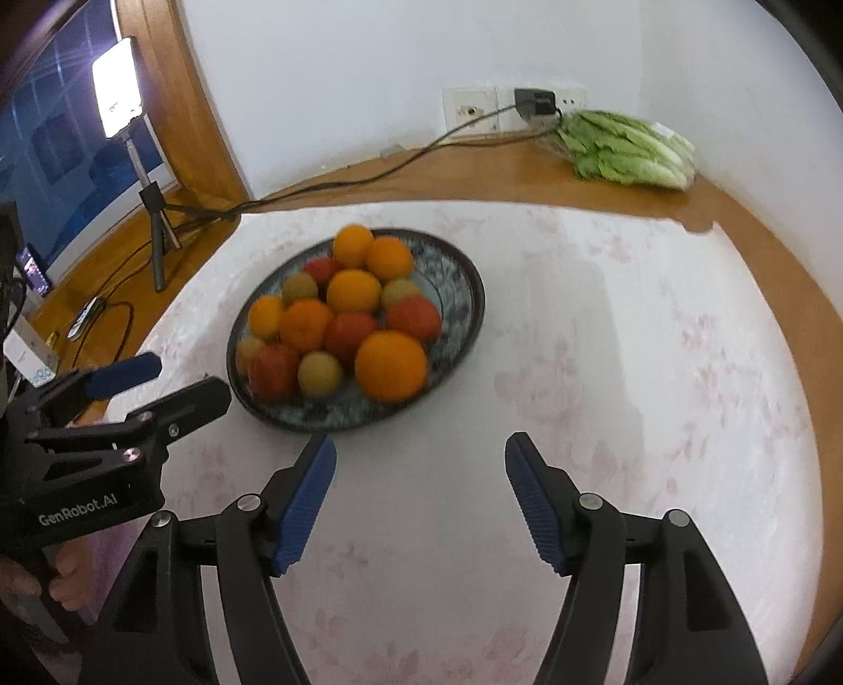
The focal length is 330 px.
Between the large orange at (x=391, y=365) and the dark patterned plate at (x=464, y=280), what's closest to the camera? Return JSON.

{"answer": "large orange"}

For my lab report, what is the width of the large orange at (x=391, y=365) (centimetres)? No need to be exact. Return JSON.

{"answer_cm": 4}

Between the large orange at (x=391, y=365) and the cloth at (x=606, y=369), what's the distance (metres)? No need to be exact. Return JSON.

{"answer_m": 0.12}

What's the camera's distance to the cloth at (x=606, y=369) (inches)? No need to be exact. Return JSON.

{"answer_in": 7}

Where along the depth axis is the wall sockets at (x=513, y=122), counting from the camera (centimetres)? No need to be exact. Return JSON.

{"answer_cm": 42}

